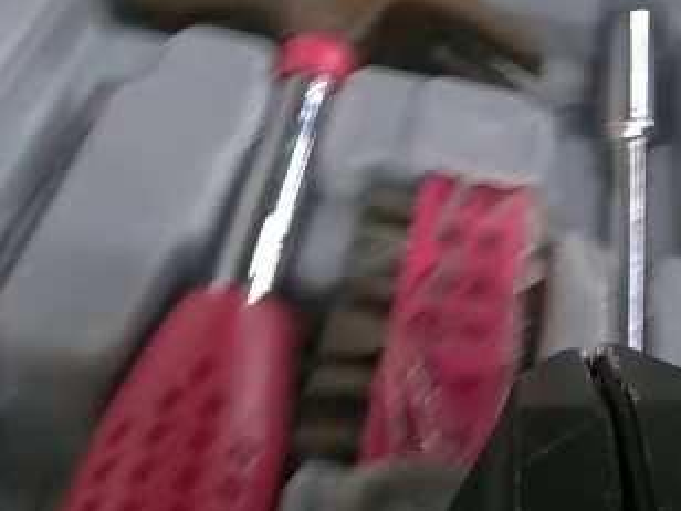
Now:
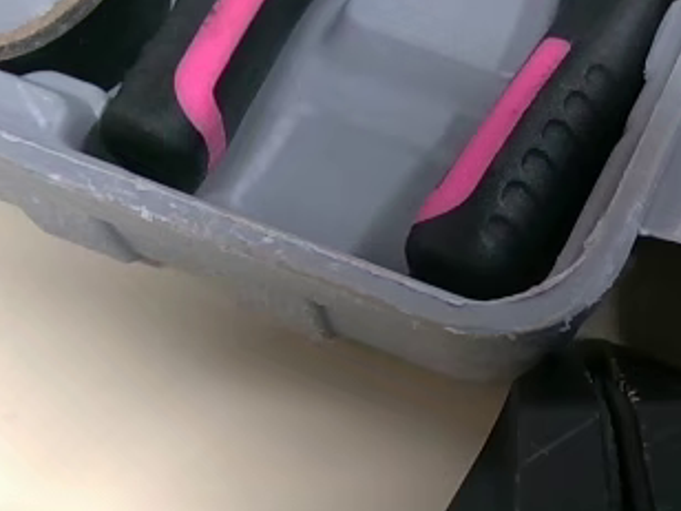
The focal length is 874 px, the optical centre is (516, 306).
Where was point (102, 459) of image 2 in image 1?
out of view
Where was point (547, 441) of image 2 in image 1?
on the gripper
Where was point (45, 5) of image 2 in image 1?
out of view
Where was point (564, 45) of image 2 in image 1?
out of view
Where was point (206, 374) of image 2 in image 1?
out of view
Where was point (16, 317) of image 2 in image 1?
out of view
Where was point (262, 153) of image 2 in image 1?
out of view
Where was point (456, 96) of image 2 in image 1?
out of view
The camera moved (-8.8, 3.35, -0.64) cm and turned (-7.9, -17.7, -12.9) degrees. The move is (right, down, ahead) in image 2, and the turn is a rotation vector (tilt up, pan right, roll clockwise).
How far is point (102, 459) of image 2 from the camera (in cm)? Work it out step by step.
In image 1: out of view, so can't triangulate
Estimated depth ~ 9.6 cm
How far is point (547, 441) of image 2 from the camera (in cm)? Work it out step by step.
In image 1: it moves with the camera, so can't triangulate
Estimated depth ~ 7.5 cm
